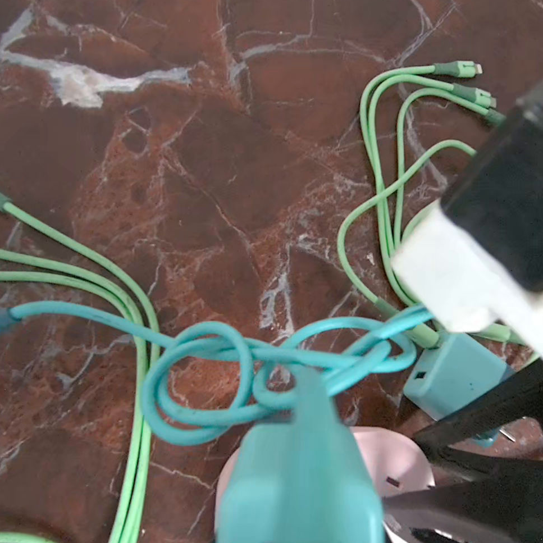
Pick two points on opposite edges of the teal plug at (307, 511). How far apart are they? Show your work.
Actual size ≈ 2.5 cm
Opposite edges: (219, 511), (382, 511)
Apparent size = 382 - 219 = 163 px
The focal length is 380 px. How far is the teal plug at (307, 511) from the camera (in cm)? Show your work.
Depth = focal length · actual size / apparent size = 380 · 2.5 / 163 = 5.8 cm
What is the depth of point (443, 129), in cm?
24.4
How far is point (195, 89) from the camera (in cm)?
19.9
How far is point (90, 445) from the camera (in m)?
0.162
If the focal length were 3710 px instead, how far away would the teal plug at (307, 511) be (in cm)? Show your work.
Depth = focal length · actual size / apparent size = 3710 · 2.5 / 163 = 56.9 cm
